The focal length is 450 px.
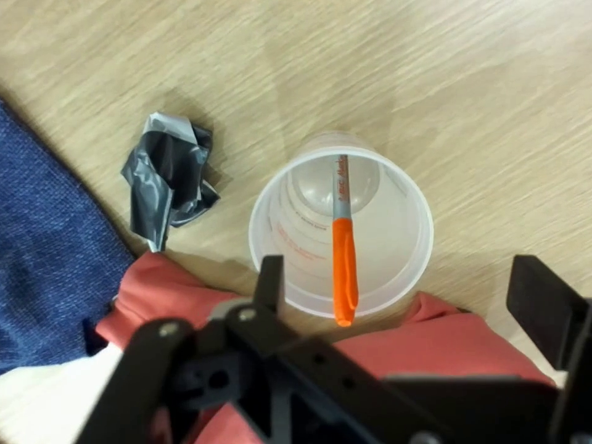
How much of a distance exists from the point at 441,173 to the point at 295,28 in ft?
0.470

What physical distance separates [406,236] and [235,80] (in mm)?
154

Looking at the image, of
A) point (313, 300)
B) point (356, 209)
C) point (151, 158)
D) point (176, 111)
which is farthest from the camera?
point (356, 209)

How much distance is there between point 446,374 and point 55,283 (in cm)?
29.3

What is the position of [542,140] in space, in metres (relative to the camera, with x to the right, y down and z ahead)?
(0.174, -0.058, 0.315)

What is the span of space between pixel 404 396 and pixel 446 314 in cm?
30.3

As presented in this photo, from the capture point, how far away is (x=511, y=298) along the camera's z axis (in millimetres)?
157

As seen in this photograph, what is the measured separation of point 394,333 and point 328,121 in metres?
0.168

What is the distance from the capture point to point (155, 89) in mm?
309

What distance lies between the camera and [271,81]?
0.999ft

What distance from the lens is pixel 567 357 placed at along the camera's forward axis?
12.5 centimetres

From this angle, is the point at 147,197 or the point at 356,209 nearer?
the point at 147,197

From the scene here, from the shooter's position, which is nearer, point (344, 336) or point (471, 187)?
point (471, 187)

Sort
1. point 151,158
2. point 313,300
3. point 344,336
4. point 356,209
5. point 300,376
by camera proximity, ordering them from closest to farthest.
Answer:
point 300,376, point 313,300, point 151,158, point 356,209, point 344,336

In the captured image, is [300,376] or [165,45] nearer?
[300,376]

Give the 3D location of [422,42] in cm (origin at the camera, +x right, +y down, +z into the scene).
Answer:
(8.2, -11.6, 29.2)

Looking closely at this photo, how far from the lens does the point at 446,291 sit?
0.365 metres

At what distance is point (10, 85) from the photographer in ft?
1.021

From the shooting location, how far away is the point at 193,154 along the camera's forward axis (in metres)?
0.311

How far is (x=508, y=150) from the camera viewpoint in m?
0.318

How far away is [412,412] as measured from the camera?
7.4 centimetres

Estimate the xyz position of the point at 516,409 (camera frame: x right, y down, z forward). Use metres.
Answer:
(0.042, 0.036, 0.085)

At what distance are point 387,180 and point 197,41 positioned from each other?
0.157m
